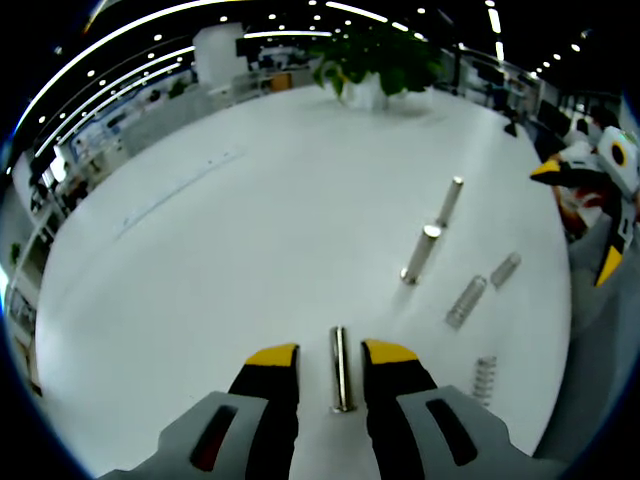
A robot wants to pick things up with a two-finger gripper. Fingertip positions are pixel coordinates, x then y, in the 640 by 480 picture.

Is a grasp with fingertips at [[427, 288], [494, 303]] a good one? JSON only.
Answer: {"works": false, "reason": "slips"}

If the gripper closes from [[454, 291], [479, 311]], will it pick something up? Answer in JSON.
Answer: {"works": true}

